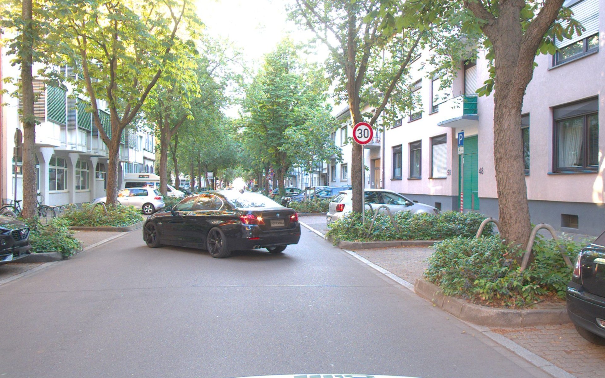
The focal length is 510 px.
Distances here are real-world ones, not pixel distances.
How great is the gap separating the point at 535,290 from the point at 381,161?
27749 mm

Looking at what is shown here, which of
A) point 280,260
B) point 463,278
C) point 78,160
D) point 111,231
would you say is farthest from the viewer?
point 78,160

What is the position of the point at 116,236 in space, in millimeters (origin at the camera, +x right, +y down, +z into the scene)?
(-6192, 1566, 16465)

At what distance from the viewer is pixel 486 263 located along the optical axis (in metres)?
6.57

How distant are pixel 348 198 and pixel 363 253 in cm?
447

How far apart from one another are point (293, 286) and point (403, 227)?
254 inches

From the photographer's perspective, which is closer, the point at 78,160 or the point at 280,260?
the point at 280,260

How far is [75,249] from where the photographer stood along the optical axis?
11.7 metres

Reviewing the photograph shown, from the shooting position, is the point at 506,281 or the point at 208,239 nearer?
the point at 506,281

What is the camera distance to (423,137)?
25953mm

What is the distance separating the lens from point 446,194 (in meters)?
23.1

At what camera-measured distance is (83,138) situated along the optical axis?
30.6m

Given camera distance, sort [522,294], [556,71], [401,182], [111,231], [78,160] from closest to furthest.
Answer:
[522,294]
[556,71]
[111,231]
[401,182]
[78,160]

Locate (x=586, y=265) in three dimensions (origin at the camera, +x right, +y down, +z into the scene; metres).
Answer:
(2.71, 0.74, 4.94)

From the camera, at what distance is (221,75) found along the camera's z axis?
100.0 feet

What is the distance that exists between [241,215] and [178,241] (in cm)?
261

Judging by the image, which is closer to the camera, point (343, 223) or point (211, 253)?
point (211, 253)

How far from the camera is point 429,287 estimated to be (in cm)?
730

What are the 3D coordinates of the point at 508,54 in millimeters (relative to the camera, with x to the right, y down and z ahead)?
(2574, -1599, 6508)

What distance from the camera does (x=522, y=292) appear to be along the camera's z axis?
616 centimetres

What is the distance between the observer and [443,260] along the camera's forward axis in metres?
7.24

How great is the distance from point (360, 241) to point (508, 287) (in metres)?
7.28

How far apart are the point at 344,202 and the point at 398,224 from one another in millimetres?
3188
